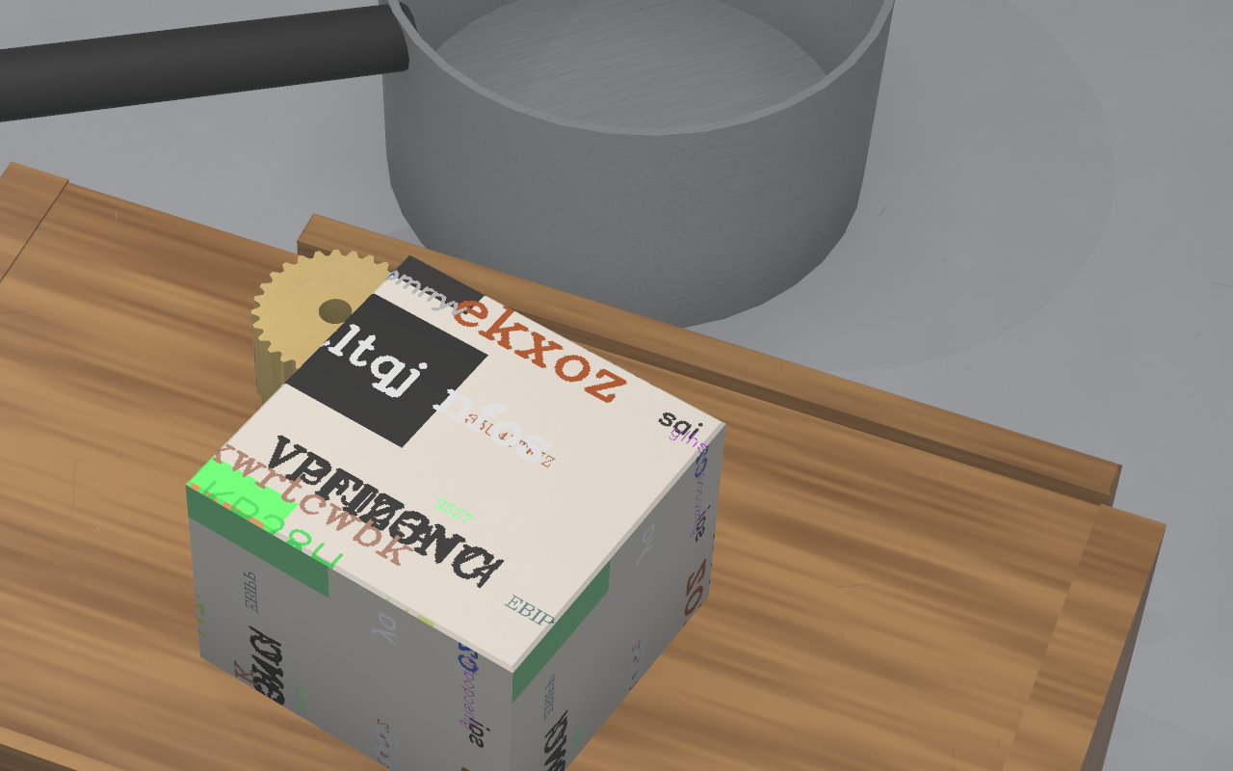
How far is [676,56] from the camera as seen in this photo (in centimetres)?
122.4

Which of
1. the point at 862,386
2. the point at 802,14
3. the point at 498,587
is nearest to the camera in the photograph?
the point at 498,587

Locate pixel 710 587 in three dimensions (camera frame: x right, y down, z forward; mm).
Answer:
(21, 46, 784)

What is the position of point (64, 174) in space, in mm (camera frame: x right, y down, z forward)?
(-188, -72, 1181)

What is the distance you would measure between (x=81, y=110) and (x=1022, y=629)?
40.6 cm

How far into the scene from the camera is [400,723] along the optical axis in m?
0.73

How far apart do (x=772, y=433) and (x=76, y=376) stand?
164mm

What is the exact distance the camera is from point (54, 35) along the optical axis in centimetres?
122.4

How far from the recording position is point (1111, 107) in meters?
1.22

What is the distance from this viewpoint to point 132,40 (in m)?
1.07

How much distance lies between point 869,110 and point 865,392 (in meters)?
0.17

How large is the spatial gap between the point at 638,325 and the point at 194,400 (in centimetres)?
21.9

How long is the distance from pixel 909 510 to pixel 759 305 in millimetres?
360

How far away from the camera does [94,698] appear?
75.7 cm

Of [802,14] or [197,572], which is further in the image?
[802,14]

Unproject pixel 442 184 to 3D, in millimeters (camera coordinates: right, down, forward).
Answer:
(-57, -65, 1129)

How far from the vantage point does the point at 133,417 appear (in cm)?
80.9

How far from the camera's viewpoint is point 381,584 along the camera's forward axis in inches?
27.65

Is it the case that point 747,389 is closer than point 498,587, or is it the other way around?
point 498,587

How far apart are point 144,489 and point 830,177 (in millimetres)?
392

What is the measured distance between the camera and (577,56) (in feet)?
4.01

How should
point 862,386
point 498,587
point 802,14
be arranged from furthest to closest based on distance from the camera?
point 802,14, point 862,386, point 498,587
